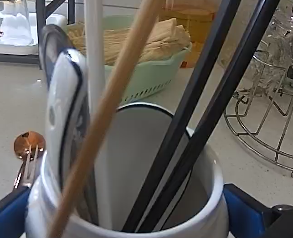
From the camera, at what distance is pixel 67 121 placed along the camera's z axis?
0.08 meters

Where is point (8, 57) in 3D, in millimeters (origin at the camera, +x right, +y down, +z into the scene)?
(-195, -86, 445)

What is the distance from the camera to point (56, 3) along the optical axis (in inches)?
18.17

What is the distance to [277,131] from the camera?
37.2 cm

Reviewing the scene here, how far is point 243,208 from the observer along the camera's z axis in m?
0.11

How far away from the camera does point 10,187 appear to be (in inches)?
10.66

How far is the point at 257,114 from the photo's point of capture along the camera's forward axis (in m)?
0.40

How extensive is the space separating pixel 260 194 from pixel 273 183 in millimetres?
24

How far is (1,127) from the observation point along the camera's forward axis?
1.105 ft

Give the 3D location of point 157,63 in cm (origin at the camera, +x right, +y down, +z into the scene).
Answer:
(1.2, -5.9, 35.2)

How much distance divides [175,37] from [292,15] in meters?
0.13

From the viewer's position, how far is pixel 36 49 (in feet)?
1.48

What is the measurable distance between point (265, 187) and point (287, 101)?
167 mm

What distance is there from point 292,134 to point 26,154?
0.953 feet
